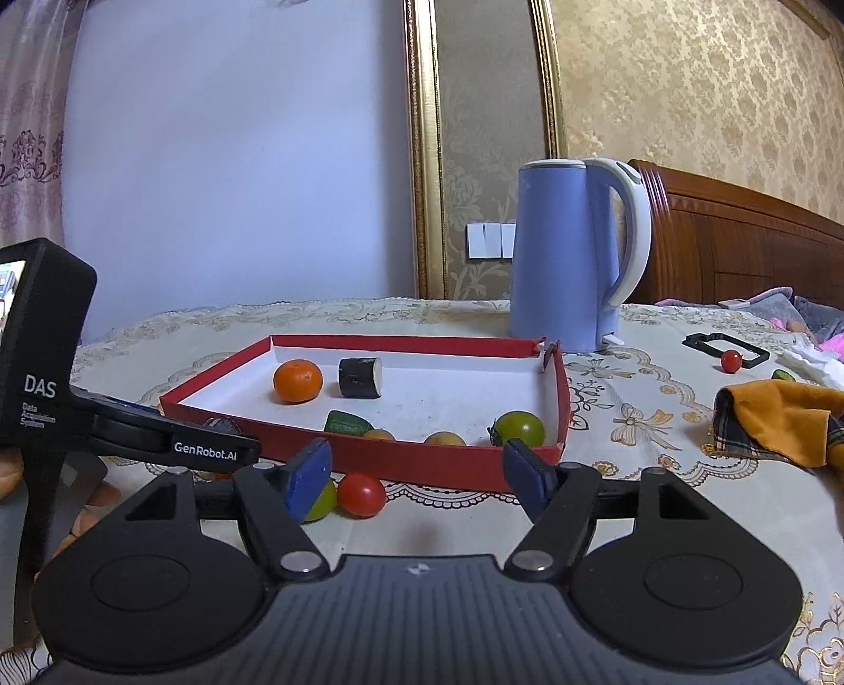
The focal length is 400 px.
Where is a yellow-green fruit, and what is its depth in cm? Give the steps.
Pixel: (441, 438)
Edges: (427, 437), (462, 439)
Size in pixels = √((462 - 427)² + (439 - 437)²) = 35 px
True size ≈ 2.1 cm
Depth = focal length × true size / size in pixels = 400 × 2.1 / 35 = 24.0 cm
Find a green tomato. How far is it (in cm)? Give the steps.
Pixel: (526, 427)
Edges: (491, 427), (545, 430)
Size in pixels = √((545 - 491)² + (430 - 427)²) = 54 px
True size ≈ 3.5 cm
Depth = focal length × true size / size in pixels = 400 × 3.5 / 54 = 25.9 cm
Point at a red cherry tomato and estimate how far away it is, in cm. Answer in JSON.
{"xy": [362, 496], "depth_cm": 20.1}
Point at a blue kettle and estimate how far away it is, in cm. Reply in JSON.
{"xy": [569, 286], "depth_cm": 42.9}
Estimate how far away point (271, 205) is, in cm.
99.6
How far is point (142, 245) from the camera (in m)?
0.987
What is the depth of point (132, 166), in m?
0.907
